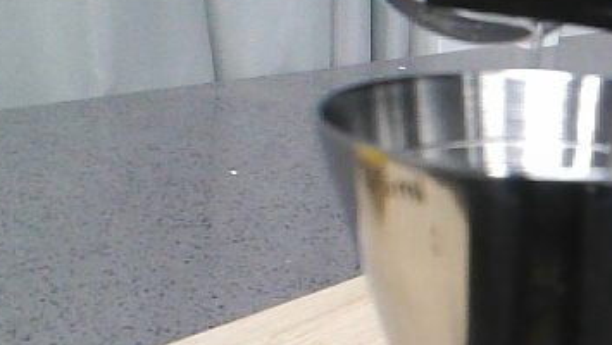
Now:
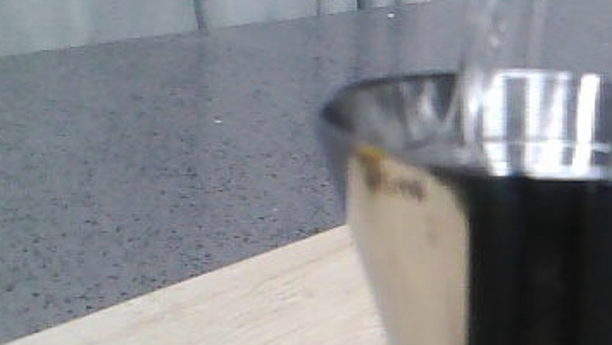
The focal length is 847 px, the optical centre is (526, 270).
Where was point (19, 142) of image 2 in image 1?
[39, 192]
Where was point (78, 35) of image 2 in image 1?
[98, 86]
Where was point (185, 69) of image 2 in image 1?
[201, 121]
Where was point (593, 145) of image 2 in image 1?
moved
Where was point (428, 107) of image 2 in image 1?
moved
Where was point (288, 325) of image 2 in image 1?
out of view
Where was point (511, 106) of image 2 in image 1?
moved
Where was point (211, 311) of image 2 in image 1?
out of view
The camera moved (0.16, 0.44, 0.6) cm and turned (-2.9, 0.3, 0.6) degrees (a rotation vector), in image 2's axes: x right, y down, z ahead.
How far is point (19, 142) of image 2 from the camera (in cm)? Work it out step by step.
In image 1: (39, 192)
Lens distortion: too large to triangulate
Depth by eye ≈ 42.2 cm
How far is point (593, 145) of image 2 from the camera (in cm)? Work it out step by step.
In image 1: it moved, so can't triangulate
Depth by eye ≈ 10.8 cm
